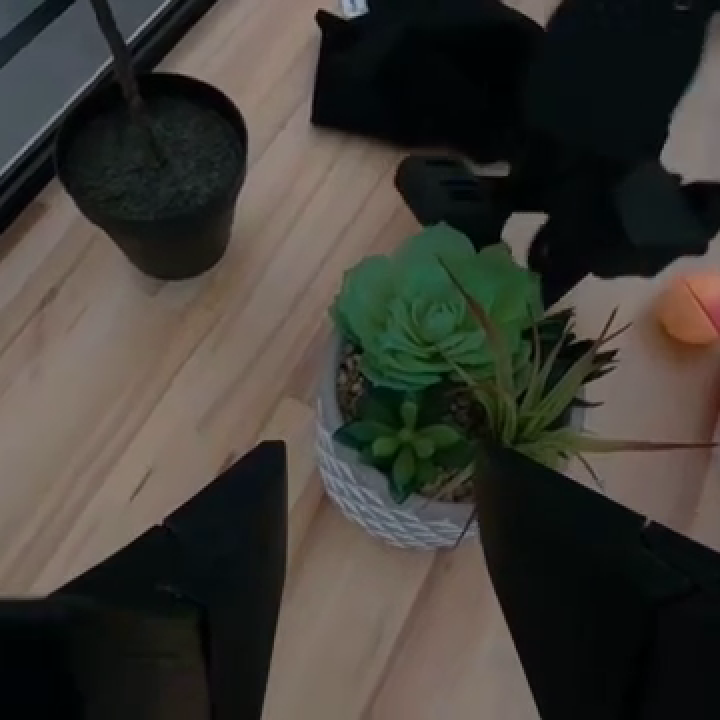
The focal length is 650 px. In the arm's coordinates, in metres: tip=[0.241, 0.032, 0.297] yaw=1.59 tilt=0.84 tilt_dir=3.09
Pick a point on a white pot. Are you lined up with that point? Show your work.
White pot: at (411, 501)
Spot straight below the gripper: (306, 642)
Error right in the picture ≈ 0.041 m
Error up in the picture ≈ 0.048 m
Picture right, in the arm's axes = (cos(yaw), sin(yaw)) = (cos(1.59), sin(1.59)) = (-0.019, 1.000)
Picture up, in the arm's axes = (-sin(yaw), cos(yaw)) = (-1.000, -0.019)
Move = error right * picture right + error up * picture up = 0.041 * (-0.019, 1.000) + 0.048 * (-1.000, -0.019) = (-0.049, 0.040) m
Target = tip + move = (0.241, 0.032) + (-0.049, 0.040) = (0.192, 0.072) m
Distance to move = sqrt((-0.049)^2 + 0.040^2) = 0.063 m
Lined up (within 0.02 m)? 0.063 >= 0.02, so no
